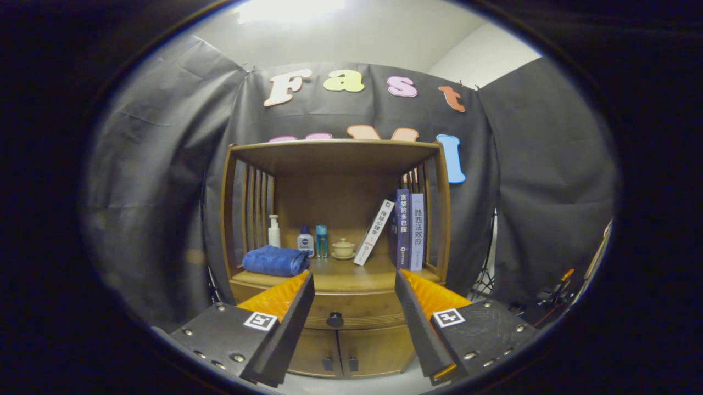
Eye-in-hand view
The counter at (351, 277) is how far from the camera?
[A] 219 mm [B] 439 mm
[B]
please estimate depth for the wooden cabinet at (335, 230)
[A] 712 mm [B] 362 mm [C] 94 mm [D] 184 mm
[A]
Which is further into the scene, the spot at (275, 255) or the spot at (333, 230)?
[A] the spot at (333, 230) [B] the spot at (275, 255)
[A]
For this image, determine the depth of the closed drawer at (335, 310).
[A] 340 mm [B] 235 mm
[A]
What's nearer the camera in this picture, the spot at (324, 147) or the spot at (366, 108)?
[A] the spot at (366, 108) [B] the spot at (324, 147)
[B]
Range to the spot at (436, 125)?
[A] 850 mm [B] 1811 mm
[A]
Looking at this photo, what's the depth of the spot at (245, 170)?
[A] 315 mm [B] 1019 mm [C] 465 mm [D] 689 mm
[C]
